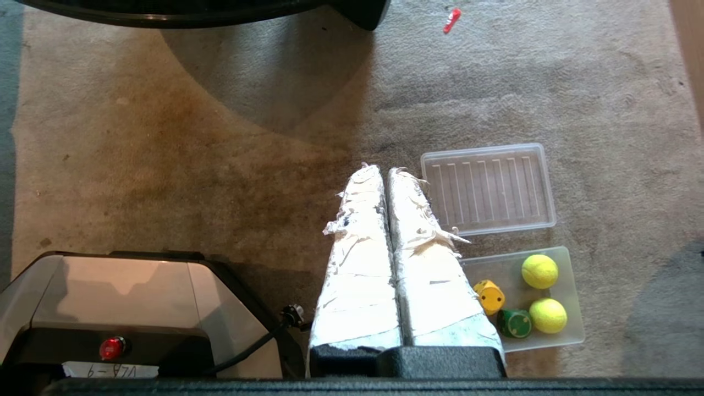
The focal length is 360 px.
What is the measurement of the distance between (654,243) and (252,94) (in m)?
0.92

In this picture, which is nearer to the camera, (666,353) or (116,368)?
(116,368)

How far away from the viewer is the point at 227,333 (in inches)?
19.20

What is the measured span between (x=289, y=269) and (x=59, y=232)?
0.49 m

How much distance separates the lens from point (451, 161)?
75.2 centimetres

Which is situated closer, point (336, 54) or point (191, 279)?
point (191, 279)

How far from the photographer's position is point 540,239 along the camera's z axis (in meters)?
0.73

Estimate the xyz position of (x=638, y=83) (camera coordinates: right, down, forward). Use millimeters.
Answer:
(644, -264, 789)

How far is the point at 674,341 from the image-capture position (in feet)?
2.33

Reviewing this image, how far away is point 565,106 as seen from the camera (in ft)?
2.55

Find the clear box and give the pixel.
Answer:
[572,297]

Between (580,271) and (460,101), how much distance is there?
0.44 metres

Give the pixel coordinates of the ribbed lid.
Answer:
[488, 187]

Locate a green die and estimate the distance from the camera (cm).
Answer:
[514, 323], 65.9 cm

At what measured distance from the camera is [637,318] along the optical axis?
2.345ft

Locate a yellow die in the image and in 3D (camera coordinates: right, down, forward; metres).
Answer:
(489, 296), at (0.258, 0.180, 0.665)

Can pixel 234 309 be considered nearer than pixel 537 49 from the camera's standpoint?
Yes

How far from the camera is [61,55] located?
2.612ft

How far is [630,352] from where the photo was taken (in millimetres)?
705

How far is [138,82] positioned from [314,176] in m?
0.45

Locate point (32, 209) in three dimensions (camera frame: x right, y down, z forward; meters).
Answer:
(-0.681, 0.018, 0.745)
